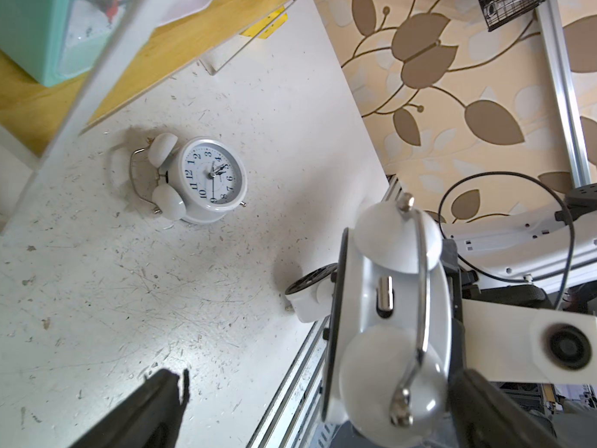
What's the range from the camera to the surface at (318,346), in mm?
Answer: approx. 450 mm
What depth would a depth sensor at the camera report for the surface at (522,267), in mm?
Answer: approx. 285 mm
For this image, determine the depth of the surface at (68,187). Report lengths in mm.
Answer: approx. 260 mm
For this image, determine the depth of the surface at (488,95). Report lengths in mm.
Answer: approx. 645 mm
how far away is the surface at (127,90) from the camera in this shot
Report lengths in mm.
Answer: approx. 149 mm
